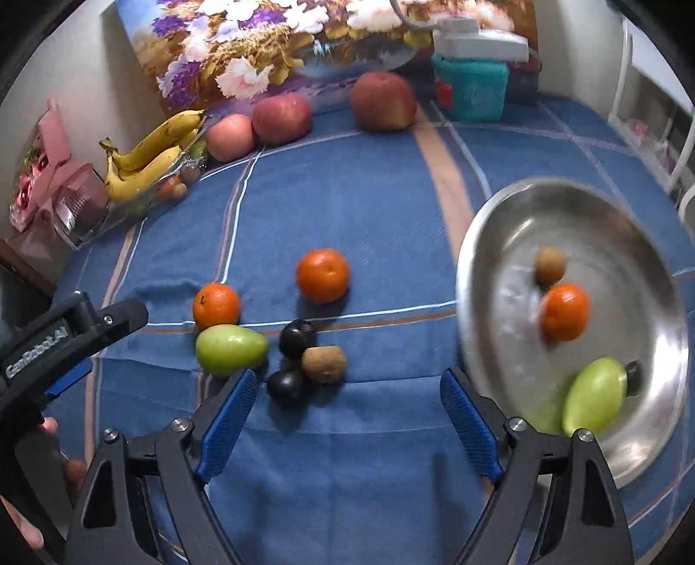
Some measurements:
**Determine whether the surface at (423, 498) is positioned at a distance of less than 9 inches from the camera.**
yes

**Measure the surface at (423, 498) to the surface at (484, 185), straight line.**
9.6 inches

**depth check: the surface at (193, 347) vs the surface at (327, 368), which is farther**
the surface at (193, 347)

